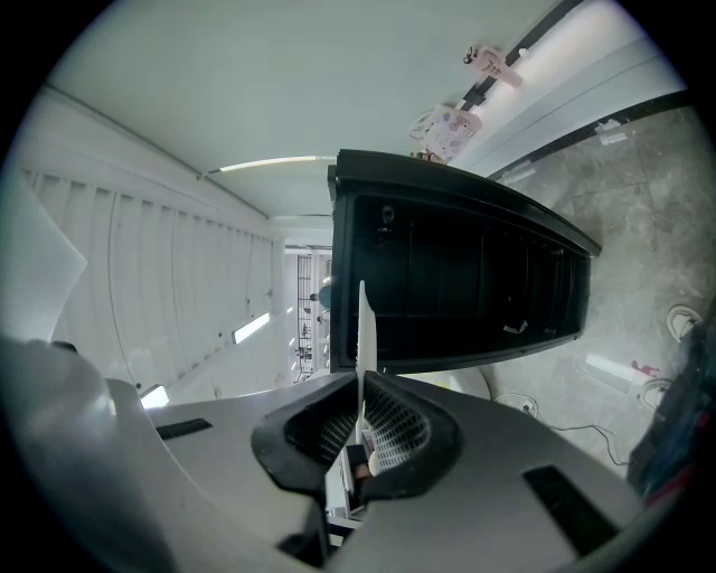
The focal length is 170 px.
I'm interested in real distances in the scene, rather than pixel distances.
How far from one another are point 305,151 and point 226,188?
4.726 ft

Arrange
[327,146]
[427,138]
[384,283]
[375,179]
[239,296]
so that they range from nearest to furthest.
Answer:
[375,179] < [384,283] < [427,138] < [327,146] < [239,296]

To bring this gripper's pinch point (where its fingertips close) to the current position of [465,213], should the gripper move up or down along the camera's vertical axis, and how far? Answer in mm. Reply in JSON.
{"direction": "up", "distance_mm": 223}

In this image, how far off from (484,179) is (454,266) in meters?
0.42

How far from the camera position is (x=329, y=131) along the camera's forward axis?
1.05 metres

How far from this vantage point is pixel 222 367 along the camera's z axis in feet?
6.85

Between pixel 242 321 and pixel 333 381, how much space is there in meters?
3.51

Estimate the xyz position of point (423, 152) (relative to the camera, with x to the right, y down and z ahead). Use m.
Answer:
(0.469, -1.018, 1.033)

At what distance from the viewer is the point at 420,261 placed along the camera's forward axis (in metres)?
0.64

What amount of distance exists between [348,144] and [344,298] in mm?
1518

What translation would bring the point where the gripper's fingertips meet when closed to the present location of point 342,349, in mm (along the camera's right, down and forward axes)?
(-30, 74, 226)

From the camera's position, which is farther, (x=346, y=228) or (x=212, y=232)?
(x=212, y=232)

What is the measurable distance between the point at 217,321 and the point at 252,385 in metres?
1.68

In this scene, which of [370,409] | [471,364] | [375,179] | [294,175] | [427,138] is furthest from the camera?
[294,175]

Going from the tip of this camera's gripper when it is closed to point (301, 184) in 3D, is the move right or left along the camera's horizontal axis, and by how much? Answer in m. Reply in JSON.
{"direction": "left", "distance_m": 0.746}

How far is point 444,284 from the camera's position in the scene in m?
0.65

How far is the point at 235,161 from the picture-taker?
4.191 ft

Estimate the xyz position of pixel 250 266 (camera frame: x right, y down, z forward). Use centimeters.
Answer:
(-221.9, -41.6, 300.8)

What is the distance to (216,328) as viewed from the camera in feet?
6.82

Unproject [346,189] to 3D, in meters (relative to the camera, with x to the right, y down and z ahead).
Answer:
(-0.030, -0.194, 0.306)

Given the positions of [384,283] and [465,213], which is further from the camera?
[384,283]

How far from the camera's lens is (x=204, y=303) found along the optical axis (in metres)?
1.85

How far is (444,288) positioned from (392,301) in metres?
0.25

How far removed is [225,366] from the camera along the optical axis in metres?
2.17

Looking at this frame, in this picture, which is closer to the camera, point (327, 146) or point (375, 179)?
point (375, 179)

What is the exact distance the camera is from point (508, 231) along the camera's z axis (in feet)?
1.23

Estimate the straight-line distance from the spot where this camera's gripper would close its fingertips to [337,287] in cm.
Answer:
22.8
